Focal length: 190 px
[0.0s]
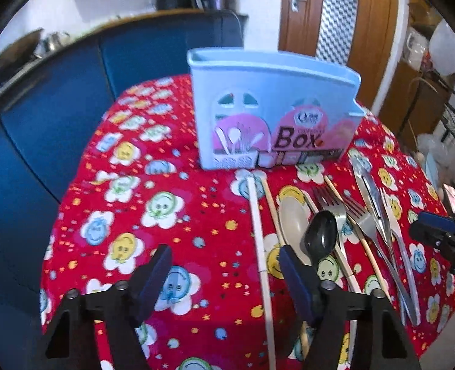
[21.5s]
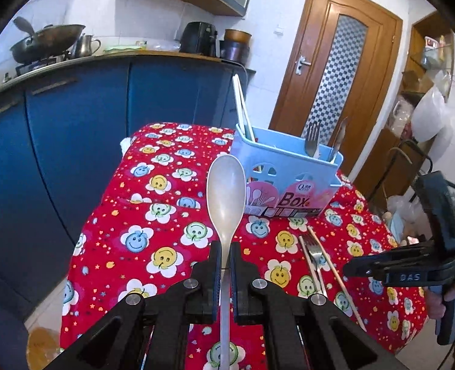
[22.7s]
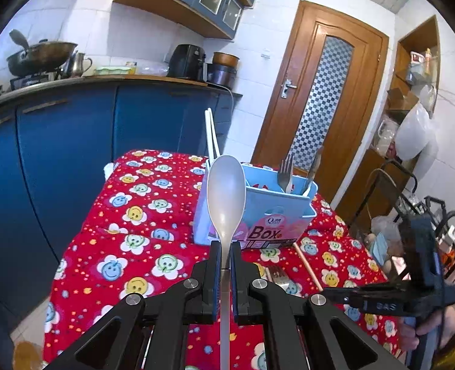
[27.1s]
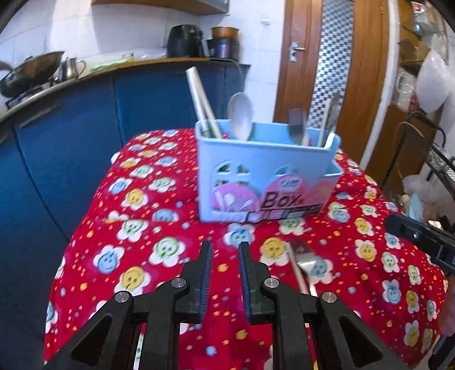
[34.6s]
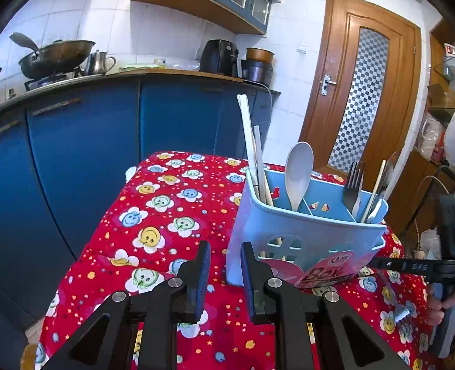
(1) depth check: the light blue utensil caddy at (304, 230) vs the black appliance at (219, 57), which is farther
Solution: black appliance
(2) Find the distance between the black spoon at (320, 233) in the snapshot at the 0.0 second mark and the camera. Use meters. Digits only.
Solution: 0.130
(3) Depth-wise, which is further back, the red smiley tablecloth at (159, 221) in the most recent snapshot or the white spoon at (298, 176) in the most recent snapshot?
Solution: red smiley tablecloth
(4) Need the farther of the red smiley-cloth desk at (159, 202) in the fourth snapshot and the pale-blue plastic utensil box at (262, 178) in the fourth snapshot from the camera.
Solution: red smiley-cloth desk
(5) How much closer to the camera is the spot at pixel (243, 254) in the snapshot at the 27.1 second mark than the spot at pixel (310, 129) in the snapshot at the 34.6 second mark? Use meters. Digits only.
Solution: 1.276
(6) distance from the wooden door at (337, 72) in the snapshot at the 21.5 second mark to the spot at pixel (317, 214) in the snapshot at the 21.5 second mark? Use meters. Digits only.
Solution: 1.465
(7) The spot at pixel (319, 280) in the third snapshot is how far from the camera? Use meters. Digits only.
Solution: 0.245
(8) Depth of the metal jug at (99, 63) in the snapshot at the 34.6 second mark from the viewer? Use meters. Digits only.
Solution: 0.594
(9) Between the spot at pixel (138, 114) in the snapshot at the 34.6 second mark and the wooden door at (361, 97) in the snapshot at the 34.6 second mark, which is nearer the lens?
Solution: spot at pixel (138, 114) in the snapshot at the 34.6 second mark
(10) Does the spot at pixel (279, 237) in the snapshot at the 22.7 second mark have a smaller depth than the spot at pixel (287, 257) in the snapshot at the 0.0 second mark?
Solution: no
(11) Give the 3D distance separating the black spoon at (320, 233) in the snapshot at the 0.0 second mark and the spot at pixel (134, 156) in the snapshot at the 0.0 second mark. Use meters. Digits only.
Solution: 0.221
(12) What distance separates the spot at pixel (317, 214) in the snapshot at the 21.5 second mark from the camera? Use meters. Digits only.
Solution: 0.308
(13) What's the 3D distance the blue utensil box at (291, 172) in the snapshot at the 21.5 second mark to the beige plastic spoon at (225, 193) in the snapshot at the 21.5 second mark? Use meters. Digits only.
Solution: 0.129
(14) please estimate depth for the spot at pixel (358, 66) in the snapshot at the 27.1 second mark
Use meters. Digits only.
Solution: 0.957
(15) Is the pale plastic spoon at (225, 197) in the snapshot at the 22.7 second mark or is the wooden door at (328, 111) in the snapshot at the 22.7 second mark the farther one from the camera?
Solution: wooden door
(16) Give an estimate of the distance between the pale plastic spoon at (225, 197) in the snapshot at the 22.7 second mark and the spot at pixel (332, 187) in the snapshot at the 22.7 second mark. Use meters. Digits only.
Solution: 1.692
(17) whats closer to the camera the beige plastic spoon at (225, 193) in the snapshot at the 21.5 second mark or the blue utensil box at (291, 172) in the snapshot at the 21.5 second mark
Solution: beige plastic spoon
